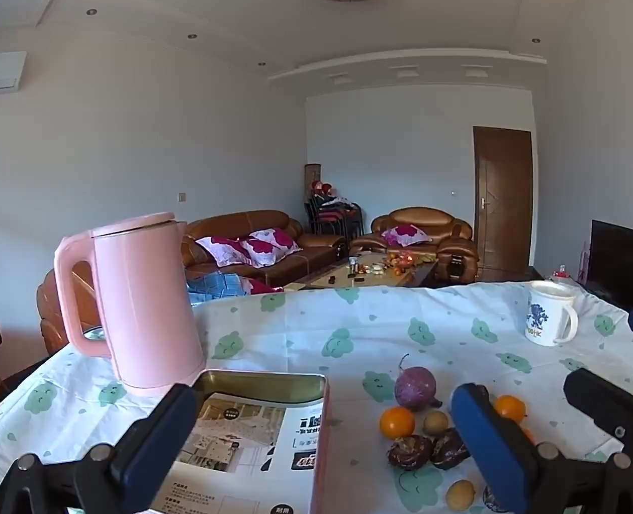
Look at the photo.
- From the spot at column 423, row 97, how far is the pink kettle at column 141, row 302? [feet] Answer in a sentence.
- The vector from the spot at column 423, row 97 to the pink kettle at column 141, row 302 has a length of 15.6 feet.
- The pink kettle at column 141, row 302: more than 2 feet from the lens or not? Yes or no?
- no
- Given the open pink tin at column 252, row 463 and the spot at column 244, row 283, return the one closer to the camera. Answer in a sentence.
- Between the open pink tin at column 252, row 463 and the spot at column 244, row 283, the one that comes first in depth is the open pink tin at column 252, row 463.
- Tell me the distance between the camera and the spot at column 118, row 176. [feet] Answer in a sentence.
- Looking through the camera, the spot at column 118, row 176 is about 7.1 feet away.
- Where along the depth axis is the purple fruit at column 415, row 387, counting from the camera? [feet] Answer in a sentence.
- From the viewpoint of this photo, the purple fruit at column 415, row 387 is 0.9 feet away.
